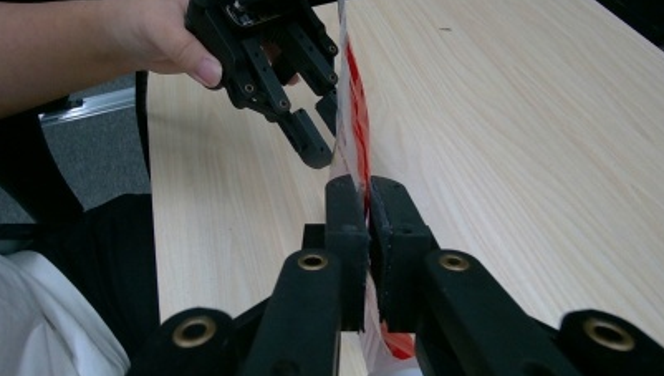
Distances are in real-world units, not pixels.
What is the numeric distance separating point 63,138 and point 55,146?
0.036 m

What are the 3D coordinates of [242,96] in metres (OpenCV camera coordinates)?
(-0.053, -0.054, 0.211)

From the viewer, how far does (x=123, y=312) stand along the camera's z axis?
0.357 m

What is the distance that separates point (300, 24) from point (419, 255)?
0.208 meters

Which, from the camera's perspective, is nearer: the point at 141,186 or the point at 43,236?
the point at 43,236

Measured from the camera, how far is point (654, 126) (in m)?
0.364

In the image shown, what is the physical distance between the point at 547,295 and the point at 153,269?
0.370 meters

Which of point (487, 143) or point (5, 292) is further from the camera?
point (487, 143)

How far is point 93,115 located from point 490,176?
1.310m

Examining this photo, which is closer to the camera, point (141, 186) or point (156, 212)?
point (156, 212)

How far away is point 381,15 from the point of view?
18.69 inches

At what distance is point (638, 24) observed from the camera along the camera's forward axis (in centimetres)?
125.6

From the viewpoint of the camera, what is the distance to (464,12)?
18.59 inches

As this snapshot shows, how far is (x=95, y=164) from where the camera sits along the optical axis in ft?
3.614

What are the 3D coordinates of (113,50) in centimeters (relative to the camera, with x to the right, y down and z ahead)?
(-16.0, -10.1, 26.0)

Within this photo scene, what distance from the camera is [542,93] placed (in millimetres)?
392

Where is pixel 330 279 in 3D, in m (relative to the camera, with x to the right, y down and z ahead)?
(0.000, 0.017, 0.067)

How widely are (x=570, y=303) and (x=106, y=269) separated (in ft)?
1.408

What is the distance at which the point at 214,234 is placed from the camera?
31.8 cm

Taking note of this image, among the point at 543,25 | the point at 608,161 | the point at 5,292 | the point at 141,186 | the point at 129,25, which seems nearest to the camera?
the point at 129,25

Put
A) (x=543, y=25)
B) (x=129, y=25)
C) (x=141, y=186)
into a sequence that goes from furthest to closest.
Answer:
(x=141, y=186) → (x=543, y=25) → (x=129, y=25)

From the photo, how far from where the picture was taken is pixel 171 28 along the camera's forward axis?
21.1 centimetres

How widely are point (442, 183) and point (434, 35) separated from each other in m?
0.219
